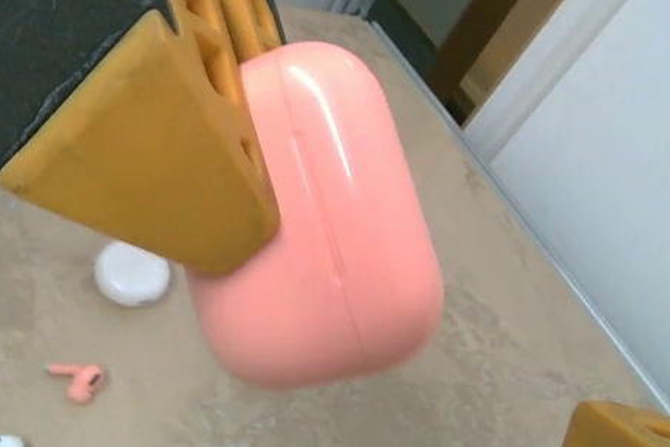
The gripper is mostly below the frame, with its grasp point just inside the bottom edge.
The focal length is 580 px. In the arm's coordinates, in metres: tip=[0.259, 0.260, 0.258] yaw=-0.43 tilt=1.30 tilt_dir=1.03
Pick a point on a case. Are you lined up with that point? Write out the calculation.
Case: at (315, 214)
Going straight down, the gripper lands: below the picture
Offset right in the picture ≈ -0.003 m
Offset up in the picture ≈ 0.024 m
Picture right, in the arm's axes = (cos(yaw), sin(yaw)) = (cos(-0.43), sin(-0.43)) = (0.909, -0.417)
Picture up, in the arm's axes = (-sin(yaw), cos(yaw)) = (0.417, 0.909)
Move = offset right * picture right + offset up * picture up = -0.003 * (0.909, -0.417) + 0.024 * (0.417, 0.909) = (0.007, 0.023) m
Goal = tip + move = (0.259, 0.260) + (0.007, 0.023) = (0.266, 0.283) m
Distance to move = sqrt(0.007^2 + 0.023^2) = 0.024 m
Lined up (within 0.02 m)? 0.024 >= 0.02, so no
